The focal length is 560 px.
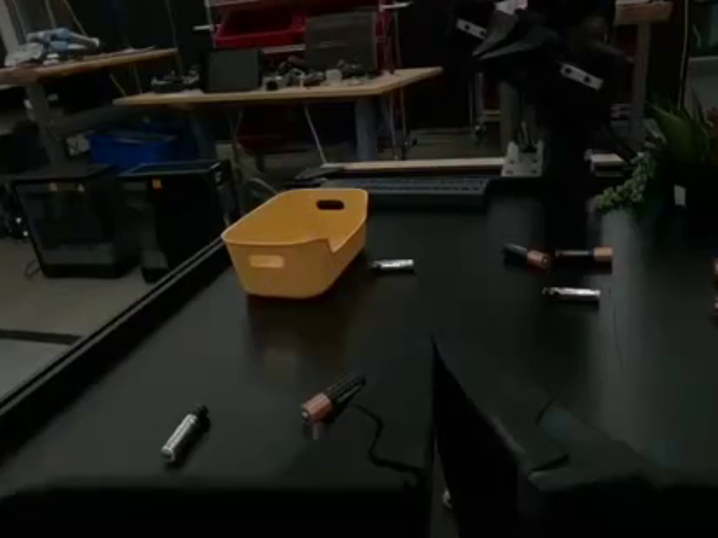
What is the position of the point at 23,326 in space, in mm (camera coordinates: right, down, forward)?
(-1377, 233, 2340)

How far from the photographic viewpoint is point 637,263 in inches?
19.39

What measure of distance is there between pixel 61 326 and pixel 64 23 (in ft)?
6.70

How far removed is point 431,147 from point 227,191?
1122mm

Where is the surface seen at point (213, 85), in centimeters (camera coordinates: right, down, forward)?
(-60.1, -76.1, 232.3)

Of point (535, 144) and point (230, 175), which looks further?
point (230, 175)

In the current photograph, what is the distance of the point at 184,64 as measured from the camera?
2.96 meters

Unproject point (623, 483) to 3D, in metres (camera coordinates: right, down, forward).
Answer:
(0.019, 0.015, 0.040)

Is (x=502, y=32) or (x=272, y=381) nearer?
(x=272, y=381)

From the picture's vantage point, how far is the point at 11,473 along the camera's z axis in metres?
0.35

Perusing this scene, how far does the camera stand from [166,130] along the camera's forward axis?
8.868 ft

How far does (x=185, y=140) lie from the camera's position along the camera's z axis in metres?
2.70

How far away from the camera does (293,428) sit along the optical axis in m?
0.35

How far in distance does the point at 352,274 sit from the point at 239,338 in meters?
0.13

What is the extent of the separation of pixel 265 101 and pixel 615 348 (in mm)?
1865

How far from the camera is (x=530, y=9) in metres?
0.54

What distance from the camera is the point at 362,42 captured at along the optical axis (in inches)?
87.77

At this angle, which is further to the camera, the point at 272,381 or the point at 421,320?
the point at 421,320

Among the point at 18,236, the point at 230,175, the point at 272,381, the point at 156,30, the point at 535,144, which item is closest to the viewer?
the point at 272,381

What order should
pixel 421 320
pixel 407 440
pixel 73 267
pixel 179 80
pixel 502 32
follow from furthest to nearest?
pixel 73 267
pixel 179 80
pixel 502 32
pixel 421 320
pixel 407 440

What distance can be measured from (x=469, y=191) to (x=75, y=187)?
224.6 cm

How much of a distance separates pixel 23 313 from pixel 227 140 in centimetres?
118.6

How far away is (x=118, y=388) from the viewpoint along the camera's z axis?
419 mm
